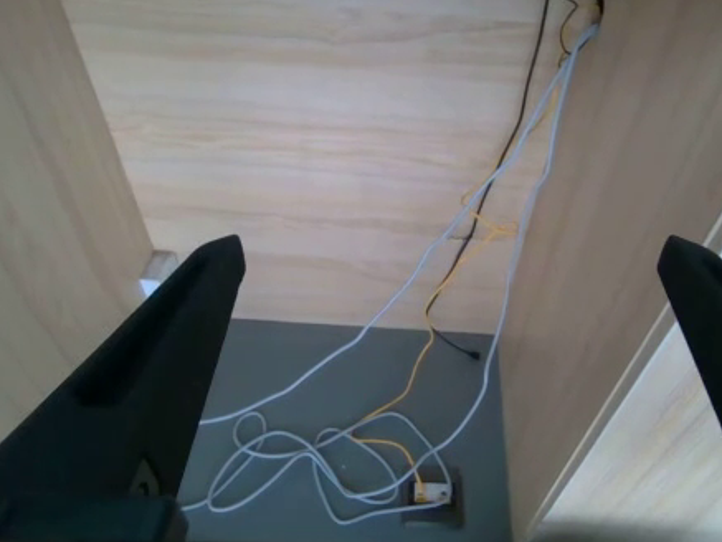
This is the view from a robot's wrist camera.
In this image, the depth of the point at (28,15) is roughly 73.3 cm.
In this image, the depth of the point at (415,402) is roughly 105.4 cm.
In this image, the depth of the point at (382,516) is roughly 93.9 cm.
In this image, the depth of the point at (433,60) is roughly 76.0 cm.
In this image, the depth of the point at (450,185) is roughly 90.1 cm.
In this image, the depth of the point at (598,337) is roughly 58.8 cm.
